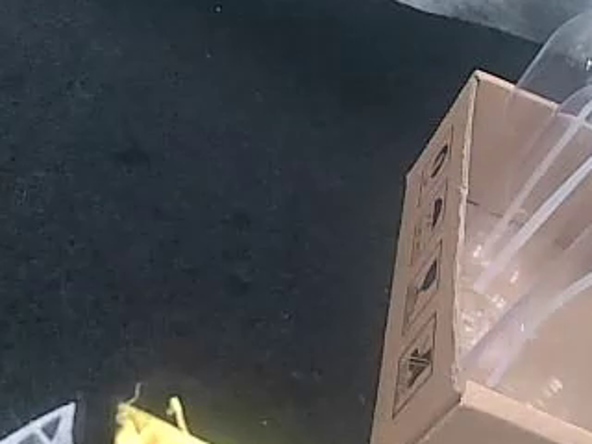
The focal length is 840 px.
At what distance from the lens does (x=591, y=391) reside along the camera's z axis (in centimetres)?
27.1

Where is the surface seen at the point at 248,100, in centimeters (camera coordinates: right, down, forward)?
(-2.0, -5.1, 35.9)

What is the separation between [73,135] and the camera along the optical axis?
0.991 feet

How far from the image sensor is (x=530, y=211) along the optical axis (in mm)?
290

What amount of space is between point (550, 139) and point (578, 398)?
0.087 meters

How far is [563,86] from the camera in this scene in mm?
299

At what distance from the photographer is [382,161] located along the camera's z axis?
36.2 centimetres

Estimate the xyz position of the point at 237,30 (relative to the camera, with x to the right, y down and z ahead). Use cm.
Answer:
(-2.7, -8.8, 39.4)

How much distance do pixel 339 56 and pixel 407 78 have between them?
35 mm

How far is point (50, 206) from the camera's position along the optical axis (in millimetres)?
274

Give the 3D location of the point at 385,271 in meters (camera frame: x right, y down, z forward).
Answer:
(0.032, 0.018, 0.314)

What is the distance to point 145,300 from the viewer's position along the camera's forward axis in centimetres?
26.1

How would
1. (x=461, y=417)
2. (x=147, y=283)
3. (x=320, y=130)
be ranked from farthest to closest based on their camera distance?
(x=320, y=130) → (x=147, y=283) → (x=461, y=417)

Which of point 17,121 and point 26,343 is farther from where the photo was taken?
point 17,121

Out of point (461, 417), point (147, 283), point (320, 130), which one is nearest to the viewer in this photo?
point (461, 417)

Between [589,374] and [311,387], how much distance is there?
0.268 ft

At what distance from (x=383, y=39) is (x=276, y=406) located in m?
0.243

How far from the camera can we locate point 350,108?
38.4 centimetres

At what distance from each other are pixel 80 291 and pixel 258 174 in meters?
0.098

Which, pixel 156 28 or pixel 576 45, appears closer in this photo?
pixel 576 45

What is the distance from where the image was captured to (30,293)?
0.246 m

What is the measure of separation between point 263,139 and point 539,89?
102mm

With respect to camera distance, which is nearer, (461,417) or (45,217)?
(461,417)
